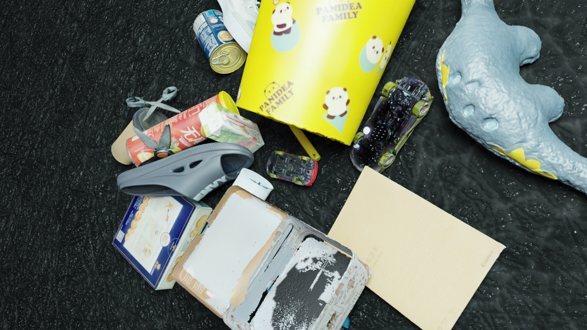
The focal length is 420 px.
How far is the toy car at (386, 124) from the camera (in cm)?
62.6
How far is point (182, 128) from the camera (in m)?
0.77
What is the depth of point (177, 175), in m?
0.72
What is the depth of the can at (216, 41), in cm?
84.3
